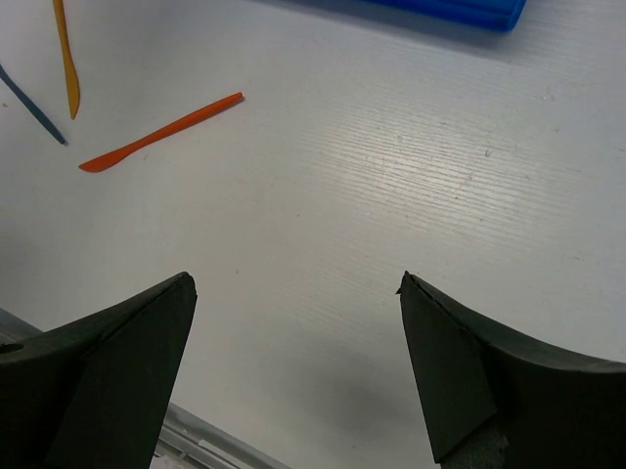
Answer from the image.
### need distance the orange knife at [161, 132] to the dark blue stick at [29, 103]
I need it in millimetres. Tell me briefly.
Looks like 173 mm.

### As seen in the photo, which lies farther from the camera: the orange utensil at [67, 59] or the spot at pixel [275, 328]? Answer in a sentence.
The more distant is the orange utensil at [67, 59].

### what depth is the spot at pixel [243, 417] at
I need it in millimetres. Answer in a sentence.
Its depth is about 321 mm.

### Could you check if the dark blue stick at [29, 103] is closer to the camera than 800 mm? Reply YES or NO.
YES.

### What's the camera's distance to the orange knife at [161, 132]? I need it in millimetres. Tell me briefly.
Roughly 355 mm from the viewpoint.

### For the spot at pixel [61, 230] and the spot at pixel [224, 286], how much farther from the camera is the first? I need it in millimetres. Tell me briefly.
Roughly 55 mm.

### The spot at pixel [531, 159] is how far from the camera? I need it in millimetres. Tell me briefly.
Close to 268 mm.

